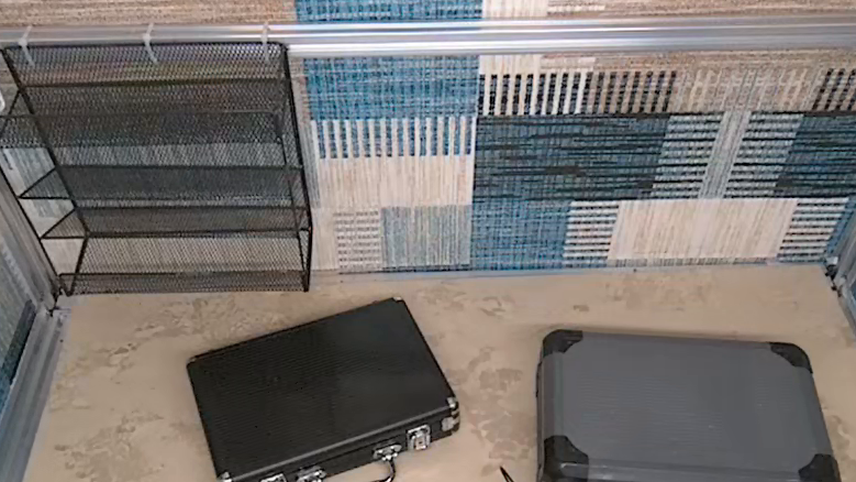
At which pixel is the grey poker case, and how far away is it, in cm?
(725, 428), 93.8 cm
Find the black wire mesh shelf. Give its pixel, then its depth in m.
(134, 168), 1.113 m
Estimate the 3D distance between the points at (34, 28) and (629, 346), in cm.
78.2
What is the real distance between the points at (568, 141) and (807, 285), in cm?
43.2
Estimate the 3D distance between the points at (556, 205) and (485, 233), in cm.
11.0
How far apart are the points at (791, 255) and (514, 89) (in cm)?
53.2
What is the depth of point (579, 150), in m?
1.116
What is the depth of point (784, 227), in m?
1.220
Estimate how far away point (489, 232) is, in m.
1.219
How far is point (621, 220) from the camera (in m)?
1.217
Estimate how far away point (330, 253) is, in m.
1.233
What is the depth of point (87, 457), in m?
1.045
